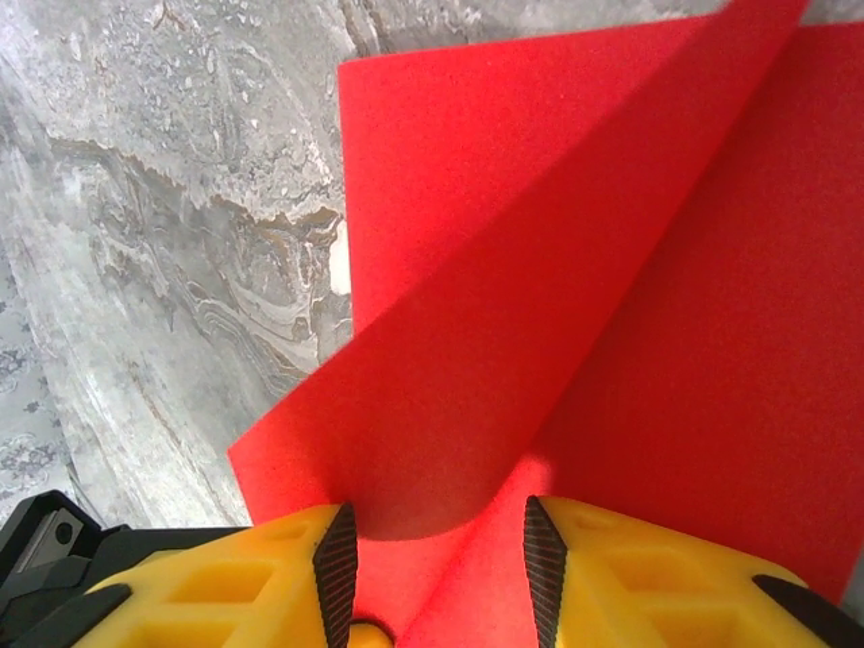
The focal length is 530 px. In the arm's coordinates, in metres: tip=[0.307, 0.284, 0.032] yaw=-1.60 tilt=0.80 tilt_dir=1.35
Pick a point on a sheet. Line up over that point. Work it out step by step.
Sheet: pixel (540, 270)
Where the gripper would land: (447, 519)
Offset right in the image ~ 0.013 m
Offset up in the image ~ 0.045 m
Image right, in the arm's axes = (cos(yaw), sin(yaw)) = (cos(-1.60), sin(-1.60)) = (-0.029, -1.000)
Image up, in the arm's axes = (-sin(yaw), cos(yaw)) = (1.000, -0.029)
Move = offset right * image right + offset up * image up = 0.013 * (-0.029, -1.000) + 0.045 * (1.000, -0.029) = (0.045, -0.014) m
New position = tip + move = (0.307, 0.284) + (0.045, -0.014) = (0.352, 0.270) m
Distance to move = sqrt(0.045**2 + (-0.014)**2) = 0.047 m
Lined up to begin with (within 0.02 m)? 0.047 >= 0.02, so no
